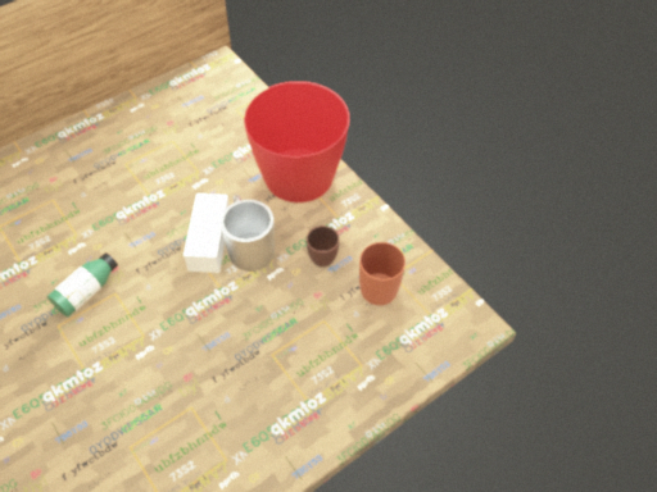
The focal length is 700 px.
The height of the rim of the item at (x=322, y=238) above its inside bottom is 5 cm.
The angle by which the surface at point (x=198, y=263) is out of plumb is 0°.
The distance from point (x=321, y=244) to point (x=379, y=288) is 15 cm.
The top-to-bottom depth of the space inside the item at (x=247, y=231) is 8 cm.
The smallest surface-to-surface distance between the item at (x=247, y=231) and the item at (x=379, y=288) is 15 cm.
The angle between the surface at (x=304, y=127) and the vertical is 11°.
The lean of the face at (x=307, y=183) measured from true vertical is 10°.
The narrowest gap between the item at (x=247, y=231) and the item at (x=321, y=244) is 5 cm.
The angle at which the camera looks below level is 55°.
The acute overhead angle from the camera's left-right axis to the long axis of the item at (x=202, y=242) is 87°.
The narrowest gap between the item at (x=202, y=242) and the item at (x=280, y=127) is 7 cm.
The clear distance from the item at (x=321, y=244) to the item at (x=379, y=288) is 5 cm.
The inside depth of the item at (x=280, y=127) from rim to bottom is 14 cm.
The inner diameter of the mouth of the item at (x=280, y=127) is 17 cm.
